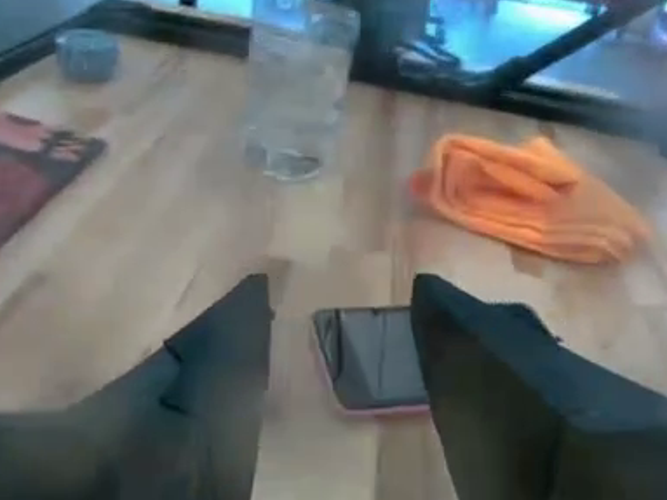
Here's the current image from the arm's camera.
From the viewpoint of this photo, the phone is 332mm away.
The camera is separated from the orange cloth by 468mm.
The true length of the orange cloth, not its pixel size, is 189mm.
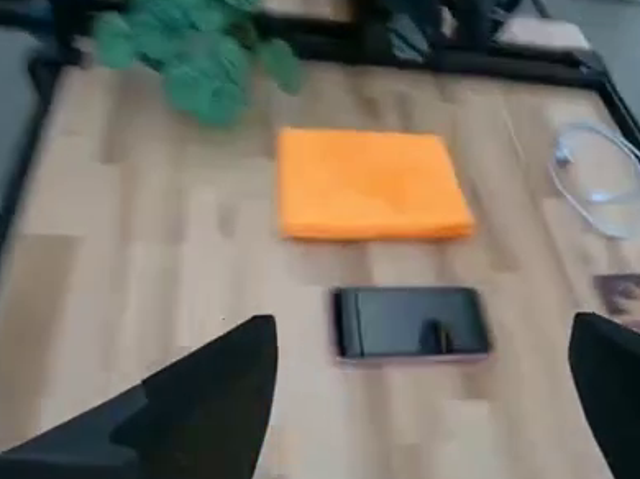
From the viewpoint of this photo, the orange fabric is 569mm away.
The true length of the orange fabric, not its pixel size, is 197mm.
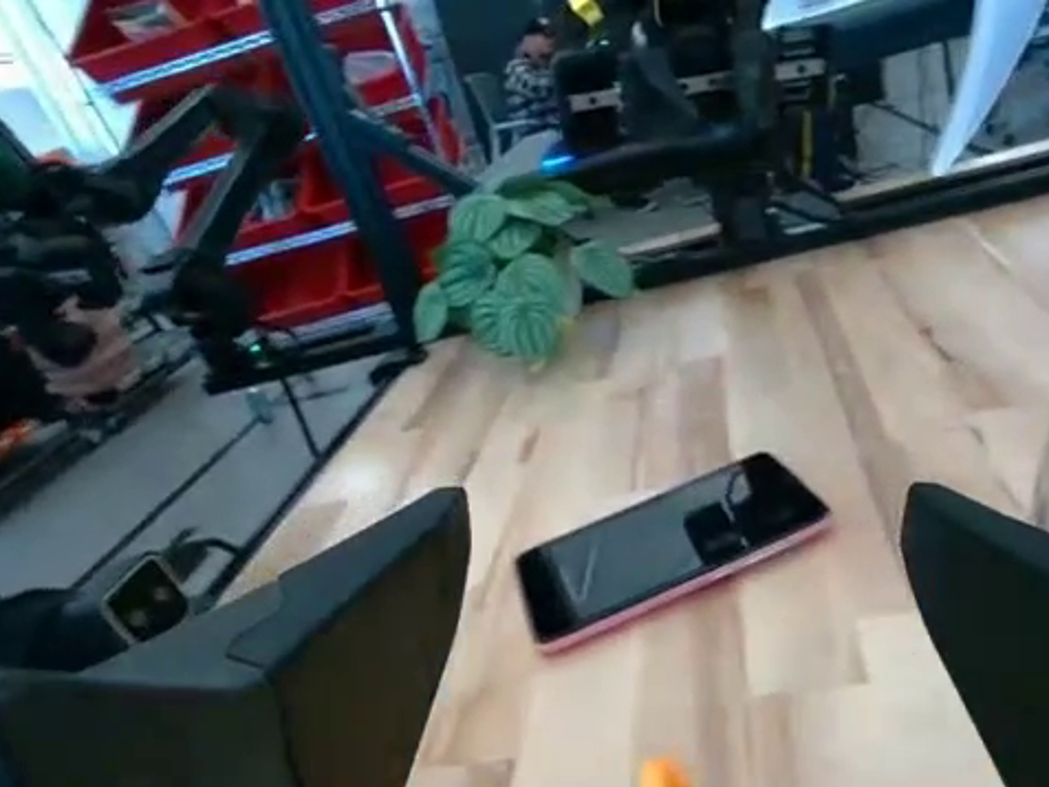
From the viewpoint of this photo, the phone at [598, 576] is 357mm away.
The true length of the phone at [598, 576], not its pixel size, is 155mm.
